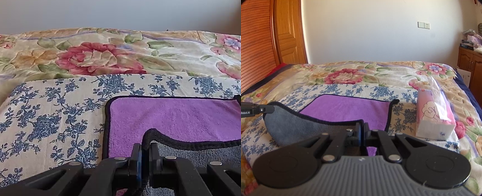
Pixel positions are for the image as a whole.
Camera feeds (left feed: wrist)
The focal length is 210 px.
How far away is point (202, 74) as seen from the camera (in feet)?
1.72

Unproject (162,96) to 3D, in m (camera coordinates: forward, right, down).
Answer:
(0.399, 0.082, -0.002)

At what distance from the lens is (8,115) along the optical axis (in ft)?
1.08

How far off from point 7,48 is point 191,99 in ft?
2.04

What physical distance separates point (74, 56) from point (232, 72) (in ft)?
1.64

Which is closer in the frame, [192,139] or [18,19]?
[192,139]

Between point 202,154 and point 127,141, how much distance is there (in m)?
0.13

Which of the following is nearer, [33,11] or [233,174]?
[233,174]

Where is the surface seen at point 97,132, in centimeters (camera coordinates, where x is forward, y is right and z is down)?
(30.8, -3.4, 5.1)

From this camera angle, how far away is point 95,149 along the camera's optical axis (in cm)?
27.8

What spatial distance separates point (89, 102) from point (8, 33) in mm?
1500

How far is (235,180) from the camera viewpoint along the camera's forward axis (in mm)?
75

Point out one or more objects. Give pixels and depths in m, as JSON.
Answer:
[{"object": "blue-flowered cloth", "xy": [45, 119], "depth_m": 0.329}, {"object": "floral quilt", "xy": [100, 58], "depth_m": 0.628}, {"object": "purple towel", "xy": [181, 119], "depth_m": 0.339}]

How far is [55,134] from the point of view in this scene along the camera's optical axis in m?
0.30

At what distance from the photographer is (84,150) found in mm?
275

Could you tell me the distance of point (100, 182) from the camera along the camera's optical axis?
0.08 m

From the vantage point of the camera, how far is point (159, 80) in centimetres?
46.6

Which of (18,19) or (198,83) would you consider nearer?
(198,83)
